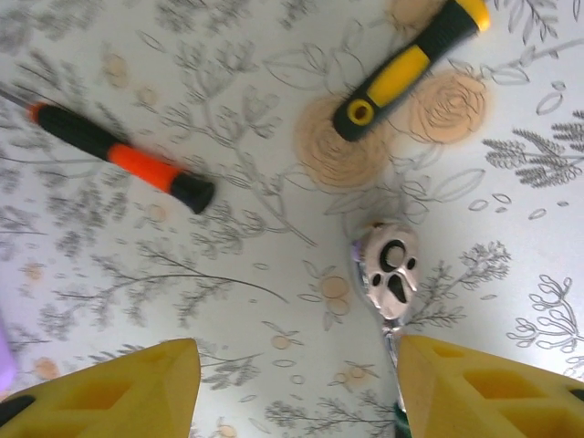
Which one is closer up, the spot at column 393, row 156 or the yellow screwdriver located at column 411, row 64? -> The yellow screwdriver located at column 411, row 64.
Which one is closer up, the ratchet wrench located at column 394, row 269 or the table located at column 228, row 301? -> The ratchet wrench.
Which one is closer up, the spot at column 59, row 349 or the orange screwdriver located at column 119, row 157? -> The orange screwdriver located at column 119, row 157.
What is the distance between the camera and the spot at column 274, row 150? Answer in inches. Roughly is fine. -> 6in.
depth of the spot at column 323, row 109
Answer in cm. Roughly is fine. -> 14cm.
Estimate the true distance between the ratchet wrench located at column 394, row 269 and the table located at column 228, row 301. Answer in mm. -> 86mm.
